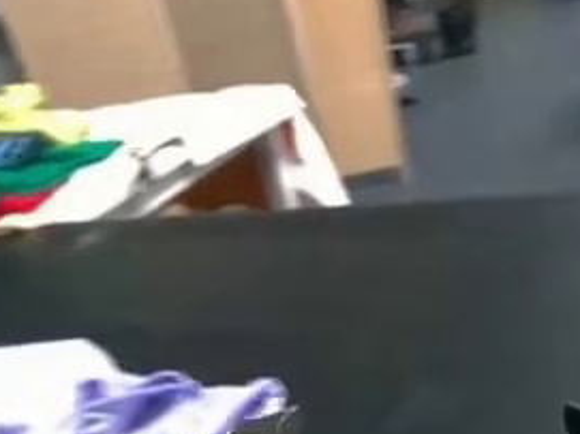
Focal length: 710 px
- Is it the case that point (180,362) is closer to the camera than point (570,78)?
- yes
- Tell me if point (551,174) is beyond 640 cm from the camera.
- no
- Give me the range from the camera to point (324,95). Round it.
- Looks like 277 cm.
